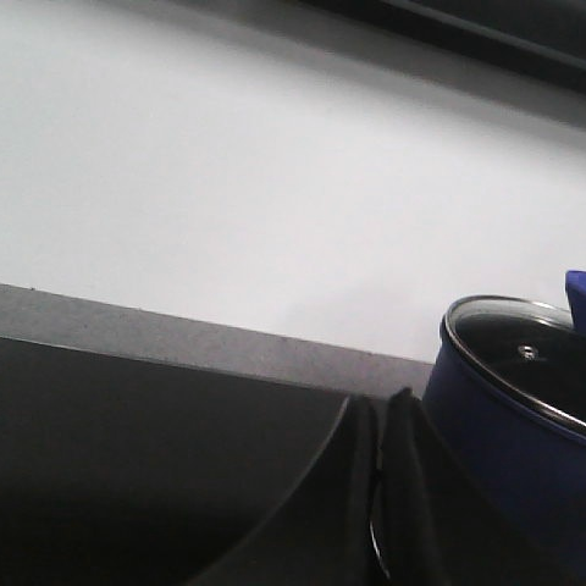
| fingertip plane to the pot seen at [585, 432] | 129 mm. |
| fingertip-to-pot lateral offset | Right 92 mm. |
